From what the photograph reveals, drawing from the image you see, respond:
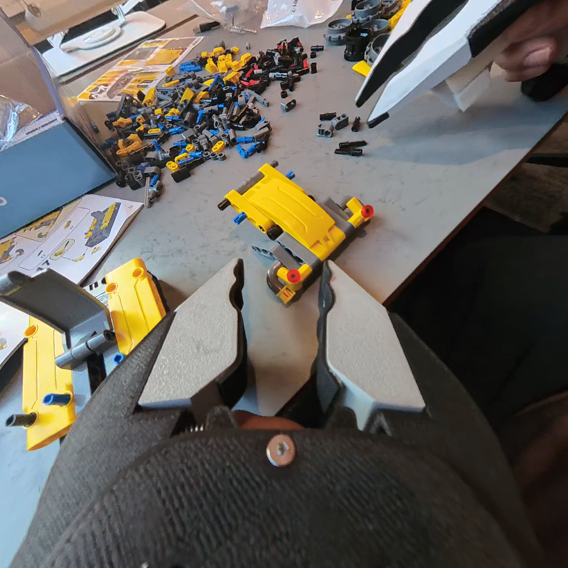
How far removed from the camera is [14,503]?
4.82 inches

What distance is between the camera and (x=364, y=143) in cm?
20.6

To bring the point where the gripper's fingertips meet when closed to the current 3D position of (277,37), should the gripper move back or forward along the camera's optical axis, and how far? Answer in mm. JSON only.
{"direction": "forward", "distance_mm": 188}

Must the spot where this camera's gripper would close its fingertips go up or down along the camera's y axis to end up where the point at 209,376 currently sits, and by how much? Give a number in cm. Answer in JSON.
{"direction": "down", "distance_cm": 4.2}

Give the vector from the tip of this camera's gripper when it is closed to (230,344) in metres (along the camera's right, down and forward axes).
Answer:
(-0.018, 0.035, -0.073)

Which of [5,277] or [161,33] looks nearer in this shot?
[5,277]

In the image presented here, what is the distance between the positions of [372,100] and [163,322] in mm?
278

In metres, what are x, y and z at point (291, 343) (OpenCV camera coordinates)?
(0.004, 0.035, 0.140)

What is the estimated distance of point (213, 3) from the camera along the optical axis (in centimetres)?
33.3

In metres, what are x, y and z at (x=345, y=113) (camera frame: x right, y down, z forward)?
(0.060, -0.166, 0.233)

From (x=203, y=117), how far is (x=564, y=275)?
387 mm

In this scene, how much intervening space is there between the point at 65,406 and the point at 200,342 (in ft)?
0.280

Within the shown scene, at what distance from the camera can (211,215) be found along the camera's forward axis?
19.8 cm

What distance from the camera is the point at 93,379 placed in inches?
4.51

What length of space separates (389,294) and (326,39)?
352 mm

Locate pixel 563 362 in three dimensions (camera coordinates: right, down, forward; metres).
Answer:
(0.222, 0.062, 0.189)

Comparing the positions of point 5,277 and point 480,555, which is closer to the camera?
point 480,555

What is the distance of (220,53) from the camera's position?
0.332m

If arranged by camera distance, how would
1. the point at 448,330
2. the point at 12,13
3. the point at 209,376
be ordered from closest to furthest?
1. the point at 209,376
2. the point at 448,330
3. the point at 12,13

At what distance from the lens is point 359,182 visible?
0.190 meters

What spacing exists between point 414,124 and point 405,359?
0.227 meters

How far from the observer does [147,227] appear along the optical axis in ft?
0.666

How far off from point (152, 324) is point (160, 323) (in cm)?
4.2

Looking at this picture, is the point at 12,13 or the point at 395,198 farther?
the point at 12,13

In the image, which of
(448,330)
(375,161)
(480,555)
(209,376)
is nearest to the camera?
(480,555)

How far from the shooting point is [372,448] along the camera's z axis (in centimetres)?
5.0

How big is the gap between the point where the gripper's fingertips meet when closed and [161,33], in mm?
563
